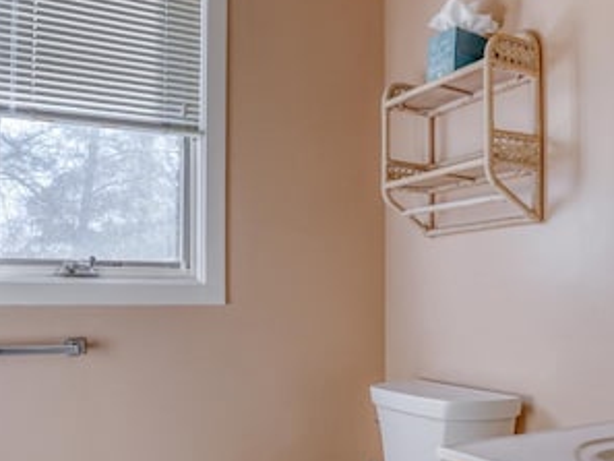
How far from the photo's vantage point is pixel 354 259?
90.4 inches

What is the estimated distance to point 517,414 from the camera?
5.63 ft

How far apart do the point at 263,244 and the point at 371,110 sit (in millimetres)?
616

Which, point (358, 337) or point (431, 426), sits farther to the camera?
point (358, 337)

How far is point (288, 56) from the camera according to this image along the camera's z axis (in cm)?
227

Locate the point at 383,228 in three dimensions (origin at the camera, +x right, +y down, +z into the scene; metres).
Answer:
(0.27, 0.00, 2.35)

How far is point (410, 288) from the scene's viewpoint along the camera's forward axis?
2.21m

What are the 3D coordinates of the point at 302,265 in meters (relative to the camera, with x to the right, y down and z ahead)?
(-0.01, 0.12, 2.21)

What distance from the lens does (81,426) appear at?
1.88 meters

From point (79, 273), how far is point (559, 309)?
4.23 ft

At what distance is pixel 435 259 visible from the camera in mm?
2099

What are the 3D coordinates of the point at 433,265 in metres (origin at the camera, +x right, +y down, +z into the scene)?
(0.40, 0.11, 2.11)

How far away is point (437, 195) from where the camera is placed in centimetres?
213

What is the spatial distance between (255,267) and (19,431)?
797 millimetres

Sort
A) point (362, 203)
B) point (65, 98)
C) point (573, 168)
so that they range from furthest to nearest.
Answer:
point (362, 203), point (65, 98), point (573, 168)

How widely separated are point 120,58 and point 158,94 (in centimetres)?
13

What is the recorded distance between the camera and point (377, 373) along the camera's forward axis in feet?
7.53

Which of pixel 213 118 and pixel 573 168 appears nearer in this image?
pixel 573 168

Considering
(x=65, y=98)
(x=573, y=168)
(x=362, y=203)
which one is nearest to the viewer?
(x=573, y=168)

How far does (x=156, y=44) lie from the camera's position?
211 centimetres

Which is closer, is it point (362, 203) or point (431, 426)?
point (431, 426)

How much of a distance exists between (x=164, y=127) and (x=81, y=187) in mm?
292

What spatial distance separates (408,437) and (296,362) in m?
0.50
